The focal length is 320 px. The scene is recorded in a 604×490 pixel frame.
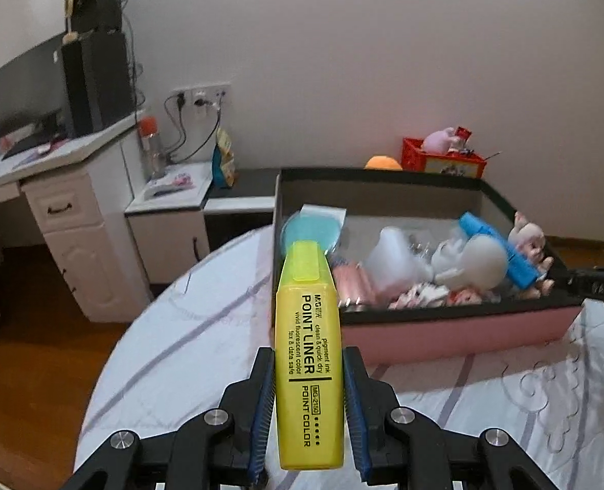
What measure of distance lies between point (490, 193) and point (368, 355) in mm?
294

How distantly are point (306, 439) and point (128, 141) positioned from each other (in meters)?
1.209

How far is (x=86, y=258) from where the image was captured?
3.005 feet

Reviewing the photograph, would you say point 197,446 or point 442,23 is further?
point 442,23

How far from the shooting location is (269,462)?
0.502ft

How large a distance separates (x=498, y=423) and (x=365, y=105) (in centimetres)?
126.7

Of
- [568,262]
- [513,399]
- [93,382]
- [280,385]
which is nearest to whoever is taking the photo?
[280,385]

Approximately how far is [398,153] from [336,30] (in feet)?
1.999

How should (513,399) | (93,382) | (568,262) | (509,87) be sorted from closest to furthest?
(513,399), (93,382), (509,87), (568,262)

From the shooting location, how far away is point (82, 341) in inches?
40.25

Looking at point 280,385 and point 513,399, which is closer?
point 280,385

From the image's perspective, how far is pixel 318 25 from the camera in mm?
1010

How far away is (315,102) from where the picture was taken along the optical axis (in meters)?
1.195

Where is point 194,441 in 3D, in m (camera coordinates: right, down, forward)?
(-0.026, 0.046, 0.061)

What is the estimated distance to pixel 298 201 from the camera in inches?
14.88

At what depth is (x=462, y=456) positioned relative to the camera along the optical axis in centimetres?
5.7

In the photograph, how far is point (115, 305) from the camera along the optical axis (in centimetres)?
105.6

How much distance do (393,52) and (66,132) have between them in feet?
4.331

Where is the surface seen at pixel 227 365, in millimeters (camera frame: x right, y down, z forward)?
(-54, 86, 211)

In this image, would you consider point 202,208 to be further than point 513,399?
Yes

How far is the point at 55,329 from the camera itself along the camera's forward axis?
3.459 feet

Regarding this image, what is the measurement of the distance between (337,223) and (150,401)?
22.2 centimetres

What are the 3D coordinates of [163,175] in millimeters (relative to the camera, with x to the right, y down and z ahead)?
(-562, -293, 1180)
